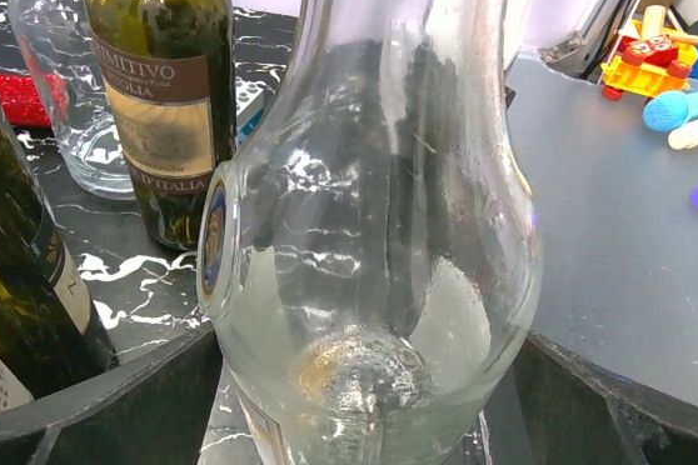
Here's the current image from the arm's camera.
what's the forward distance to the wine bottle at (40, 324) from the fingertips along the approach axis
5.0 centimetres
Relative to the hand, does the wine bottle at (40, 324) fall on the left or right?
left
